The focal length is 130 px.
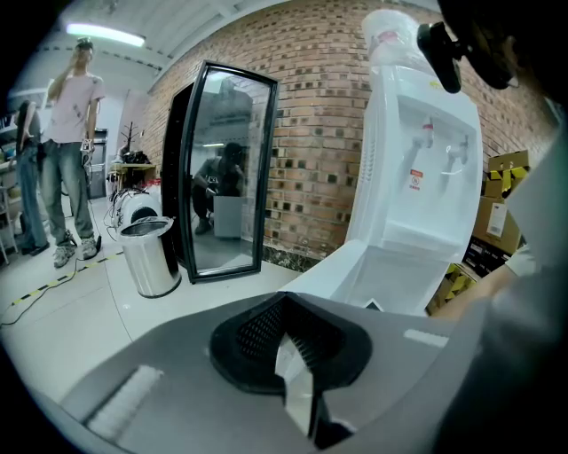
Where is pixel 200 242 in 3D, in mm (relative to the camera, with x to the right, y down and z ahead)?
(-378, 77, 556)

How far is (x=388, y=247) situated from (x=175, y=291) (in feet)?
2.726

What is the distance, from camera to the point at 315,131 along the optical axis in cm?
59.4

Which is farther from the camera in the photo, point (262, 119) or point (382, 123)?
point (262, 119)

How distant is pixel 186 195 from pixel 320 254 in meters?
0.719

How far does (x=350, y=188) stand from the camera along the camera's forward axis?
23.69 inches

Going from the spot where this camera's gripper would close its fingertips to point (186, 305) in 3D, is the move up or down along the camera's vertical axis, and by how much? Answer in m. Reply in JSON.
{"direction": "down", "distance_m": 0.290}

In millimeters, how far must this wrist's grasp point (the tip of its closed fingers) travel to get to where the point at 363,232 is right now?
268

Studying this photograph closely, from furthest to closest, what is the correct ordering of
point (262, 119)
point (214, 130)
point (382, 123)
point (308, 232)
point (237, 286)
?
point (308, 232), point (237, 286), point (262, 119), point (214, 130), point (382, 123)

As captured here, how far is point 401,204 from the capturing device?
0.777 ft

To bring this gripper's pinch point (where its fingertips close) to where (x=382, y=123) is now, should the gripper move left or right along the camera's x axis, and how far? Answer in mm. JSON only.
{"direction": "right", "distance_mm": 210}

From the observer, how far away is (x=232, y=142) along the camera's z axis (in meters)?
0.504

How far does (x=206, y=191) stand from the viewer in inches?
20.23

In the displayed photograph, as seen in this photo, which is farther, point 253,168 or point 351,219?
point 253,168

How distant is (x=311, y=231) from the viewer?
73.1cm

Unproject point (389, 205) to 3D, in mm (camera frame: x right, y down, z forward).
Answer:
(219, -42, 230)

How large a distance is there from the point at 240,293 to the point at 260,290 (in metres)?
0.096

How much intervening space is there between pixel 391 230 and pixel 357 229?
134 mm

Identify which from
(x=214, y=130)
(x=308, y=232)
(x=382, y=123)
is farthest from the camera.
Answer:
(x=308, y=232)

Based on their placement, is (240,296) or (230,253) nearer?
(240,296)

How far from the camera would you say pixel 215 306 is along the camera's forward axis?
485 mm

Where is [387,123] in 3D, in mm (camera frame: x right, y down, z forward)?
(213, -208, 189)

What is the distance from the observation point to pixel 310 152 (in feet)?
2.080

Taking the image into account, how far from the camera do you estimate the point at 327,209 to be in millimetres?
671

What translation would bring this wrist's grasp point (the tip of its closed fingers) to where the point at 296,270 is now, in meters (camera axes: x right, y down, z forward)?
(0.081, 0.220, 0.687)

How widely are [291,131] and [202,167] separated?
494mm

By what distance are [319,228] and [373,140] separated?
0.495m
